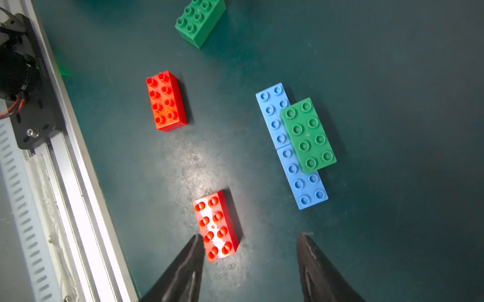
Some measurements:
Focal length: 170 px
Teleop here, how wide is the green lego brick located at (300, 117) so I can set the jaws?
0.033 m

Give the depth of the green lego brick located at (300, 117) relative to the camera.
0.173 m

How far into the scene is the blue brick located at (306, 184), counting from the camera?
0.179 m

